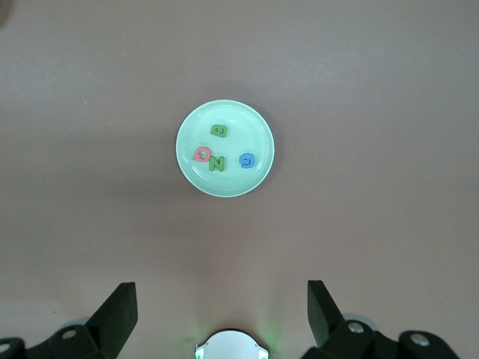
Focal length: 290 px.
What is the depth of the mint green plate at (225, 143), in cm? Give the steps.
Physical span ≈ 19.9 cm
Edges: (190, 114), (260, 183)
Apparent span = sqrt((260 - 190)^2 + (183 - 114)^2) = 98 px
Distance = focal length * physical span / apparent span = 290 * 19.9 / 98 = 58.9 cm
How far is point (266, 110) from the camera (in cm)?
58.2
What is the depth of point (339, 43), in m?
0.543
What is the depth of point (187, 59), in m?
0.562
